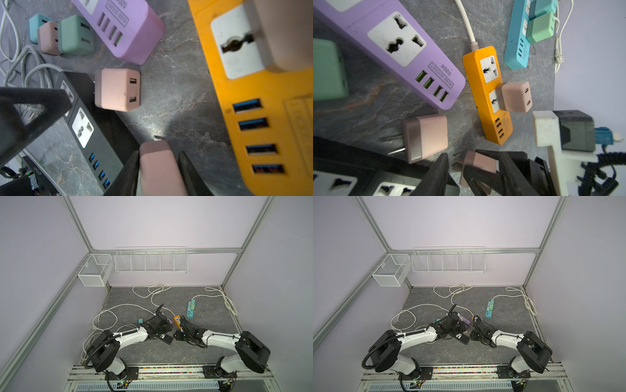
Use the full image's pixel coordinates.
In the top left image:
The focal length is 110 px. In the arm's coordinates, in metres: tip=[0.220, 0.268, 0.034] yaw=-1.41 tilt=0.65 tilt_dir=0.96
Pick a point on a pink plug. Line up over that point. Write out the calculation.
Pink plug: pixel (157, 169)
Spot straight below the gripper: (167, 145)
Offset right in the picture ~ 0.011 m (measured parallel to the ground, though from here the point appears left of the landing spot)
Offset up in the picture ~ 0.005 m (measured parallel to the ground, though from here the point appears below the landing spot)
Picture right, in the arm's axes = (cos(yaw), sin(yaw)) = (cos(-1.41), sin(-1.41)) = (0.160, -0.987)
Picture up, in the arm's axes = (-sin(yaw), cos(yaw)) = (0.987, 0.160)
Move = offset right * picture right + offset up * picture up = 0.011 * (0.160, -0.987) + 0.005 * (0.987, 0.160) = (0.007, -0.010) m
Goal = tip + move = (0.220, 0.268) + (0.007, -0.010) = (0.227, 0.258) m
Distance to move = sqrt(0.007**2 + (-0.010)**2) = 0.012 m
Already lined up (within 0.02 m)? 0.012 < 0.02, so yes
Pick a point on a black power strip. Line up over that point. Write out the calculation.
Black power strip: pixel (95, 135)
Spot straight below the gripper: (167, 145)
Offset right in the picture ~ -0.073 m
Offset up in the picture ~ 0.008 m
Picture right, in the arm's axes = (cos(yaw), sin(yaw)) = (cos(-1.41), sin(-1.41)) = (0.160, -0.987)
Picture up, in the arm's axes = (-sin(yaw), cos(yaw)) = (0.987, 0.160)
Move = offset right * picture right + offset up * picture up = -0.073 * (0.160, -0.987) + 0.008 * (0.987, 0.160) = (-0.004, 0.073) m
Goal = tip + move = (0.220, 0.268) + (-0.004, 0.073) = (0.216, 0.341) m
Distance to move = sqrt((-0.004)**2 + 0.073**2) = 0.073 m
Already lined up (within 0.02 m)? 0.073 >= 0.02, so no
